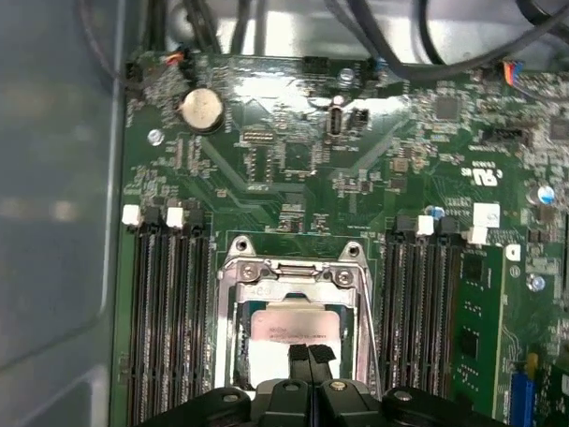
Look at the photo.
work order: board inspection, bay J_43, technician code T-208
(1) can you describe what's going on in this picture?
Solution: a camera is looking down at a computer motherboard with a processor in its metal socket and banks of memory slots on either side. dark cables run across the top, and a black gripper reaches in from the bottom edge. there's a plain grey surface along the left.
(2) More than 81 millimeters between the camera and pixel (180, 73)?
Solution: Yes
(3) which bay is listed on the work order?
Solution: the work order lists bay J_43.
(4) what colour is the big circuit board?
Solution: green
(5) Tell me how far into the scene pixel (18, 62) sits, measured from the camera. (Unit: millimeters) Leave out the unit.
Solution: 118
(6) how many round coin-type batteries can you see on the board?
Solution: just one
